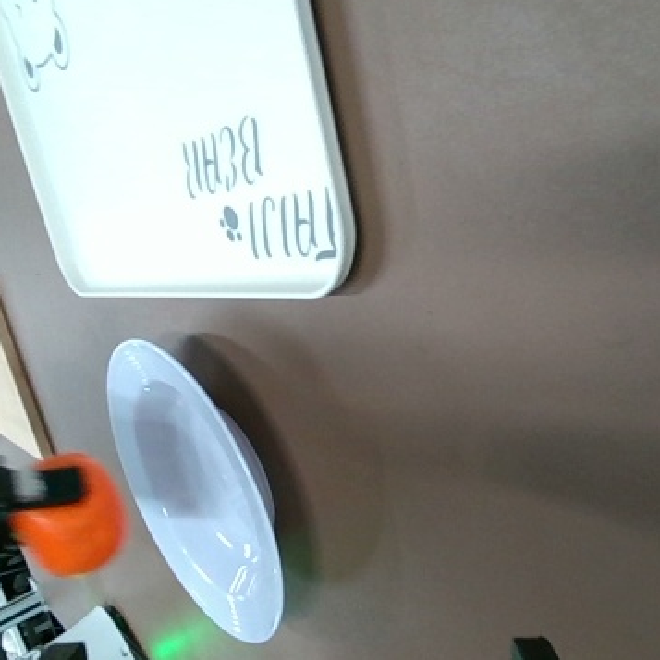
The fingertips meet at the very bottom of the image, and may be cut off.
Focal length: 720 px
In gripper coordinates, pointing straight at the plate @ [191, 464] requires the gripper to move down.
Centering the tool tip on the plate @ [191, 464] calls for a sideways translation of 10.1 cm to the left.
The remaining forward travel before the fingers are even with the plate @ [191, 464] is 35.7 cm.
